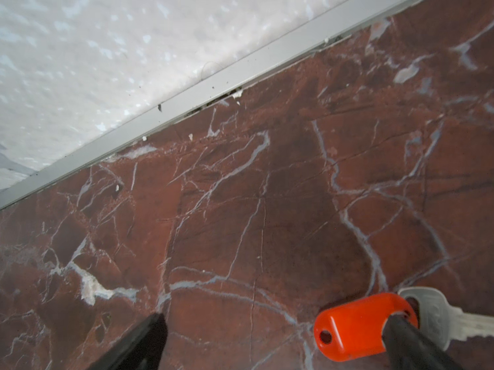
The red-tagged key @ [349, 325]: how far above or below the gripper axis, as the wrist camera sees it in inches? 0.6 in down.
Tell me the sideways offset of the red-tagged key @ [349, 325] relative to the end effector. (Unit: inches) 1.6 in right.
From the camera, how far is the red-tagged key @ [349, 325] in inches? 4.4 in.
